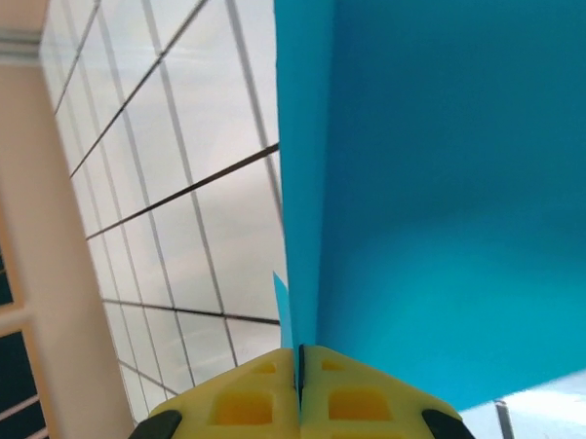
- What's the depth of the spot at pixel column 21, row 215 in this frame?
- About 59.2 centimeters.
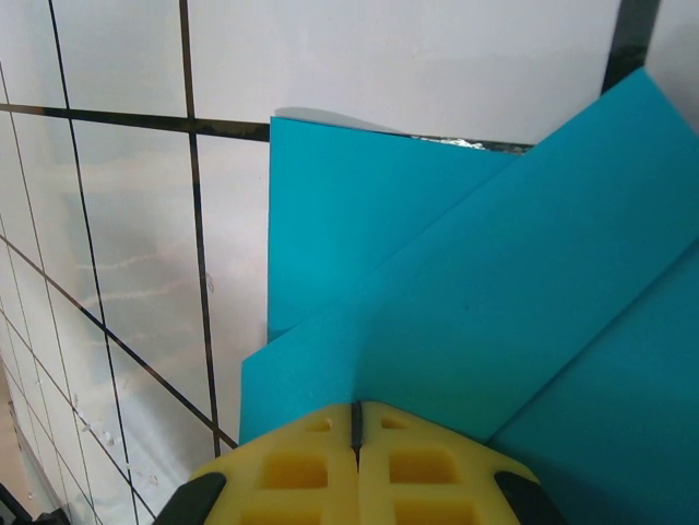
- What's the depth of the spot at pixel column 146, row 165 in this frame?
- About 13.9 centimeters.
